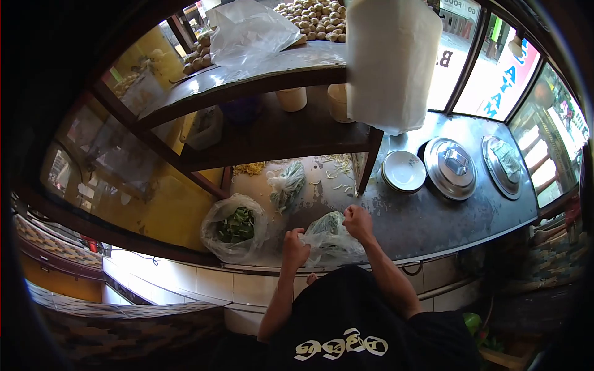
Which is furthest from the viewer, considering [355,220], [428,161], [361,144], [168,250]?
[428,161]

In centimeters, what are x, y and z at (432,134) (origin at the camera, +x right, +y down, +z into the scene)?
(64.0, -26.6, 76.3)

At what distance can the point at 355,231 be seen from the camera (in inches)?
18.09

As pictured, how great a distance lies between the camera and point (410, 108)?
0.23 metres

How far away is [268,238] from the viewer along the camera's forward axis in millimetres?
656

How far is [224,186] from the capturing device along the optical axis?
736mm

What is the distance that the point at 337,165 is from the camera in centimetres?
72.9

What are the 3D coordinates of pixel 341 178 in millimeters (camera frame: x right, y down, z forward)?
(141, -33, 706)

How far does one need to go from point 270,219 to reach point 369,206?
0.36 m

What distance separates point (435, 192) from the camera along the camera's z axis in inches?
24.28

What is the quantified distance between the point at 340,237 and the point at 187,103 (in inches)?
18.37

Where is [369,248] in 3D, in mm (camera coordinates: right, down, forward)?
(161, 150, 430)

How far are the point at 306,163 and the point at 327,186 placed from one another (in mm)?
130

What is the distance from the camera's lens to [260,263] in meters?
0.64

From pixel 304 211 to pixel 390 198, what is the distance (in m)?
0.32

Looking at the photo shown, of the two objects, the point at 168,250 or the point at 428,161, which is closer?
the point at 168,250

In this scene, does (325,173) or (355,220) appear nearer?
(355,220)

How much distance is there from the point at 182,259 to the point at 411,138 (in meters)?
1.12

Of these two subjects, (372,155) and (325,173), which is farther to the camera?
(325,173)

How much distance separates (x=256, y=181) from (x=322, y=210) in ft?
0.98

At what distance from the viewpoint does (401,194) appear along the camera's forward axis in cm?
64.6

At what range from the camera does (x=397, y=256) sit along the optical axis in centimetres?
55.9

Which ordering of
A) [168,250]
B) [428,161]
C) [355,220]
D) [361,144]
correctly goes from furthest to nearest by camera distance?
[428,161] → [168,250] → [355,220] → [361,144]
